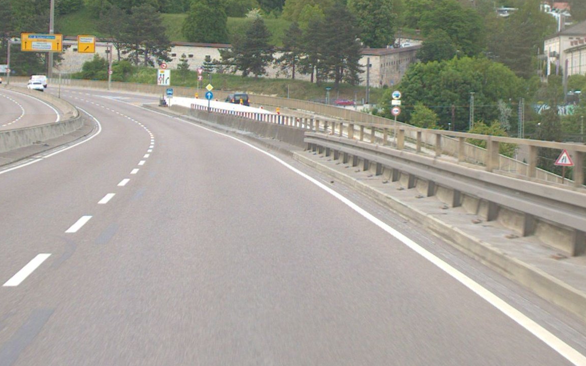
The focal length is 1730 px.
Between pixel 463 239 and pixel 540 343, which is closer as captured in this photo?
pixel 540 343

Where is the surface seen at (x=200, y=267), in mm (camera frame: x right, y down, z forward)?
(-872, 791, 16289)

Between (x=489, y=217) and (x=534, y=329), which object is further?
(x=489, y=217)

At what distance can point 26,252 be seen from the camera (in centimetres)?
1786

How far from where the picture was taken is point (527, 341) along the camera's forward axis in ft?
37.2

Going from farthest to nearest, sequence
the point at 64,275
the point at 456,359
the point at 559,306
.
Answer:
the point at 64,275
the point at 559,306
the point at 456,359

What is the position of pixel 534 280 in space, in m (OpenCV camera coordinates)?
(2.05, 0.82, 14.75)

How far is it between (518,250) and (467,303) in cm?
280

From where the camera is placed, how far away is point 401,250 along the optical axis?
18.5m

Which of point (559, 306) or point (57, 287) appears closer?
point (559, 306)

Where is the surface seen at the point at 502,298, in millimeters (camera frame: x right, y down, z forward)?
(1676, 916, 13894)

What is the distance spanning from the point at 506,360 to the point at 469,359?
25 centimetres

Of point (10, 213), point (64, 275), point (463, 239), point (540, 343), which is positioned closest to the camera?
point (540, 343)

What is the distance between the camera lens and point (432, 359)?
1052 cm

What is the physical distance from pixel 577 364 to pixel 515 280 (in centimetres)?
497

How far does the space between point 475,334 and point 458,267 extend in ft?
15.6

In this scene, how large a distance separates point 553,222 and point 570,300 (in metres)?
4.27

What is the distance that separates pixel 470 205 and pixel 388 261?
547 centimetres

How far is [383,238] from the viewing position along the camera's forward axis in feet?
66.2

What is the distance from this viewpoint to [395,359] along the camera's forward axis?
10.5 m

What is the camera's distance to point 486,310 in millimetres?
13141

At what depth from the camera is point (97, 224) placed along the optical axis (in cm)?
2198

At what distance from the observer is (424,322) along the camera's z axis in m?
12.4
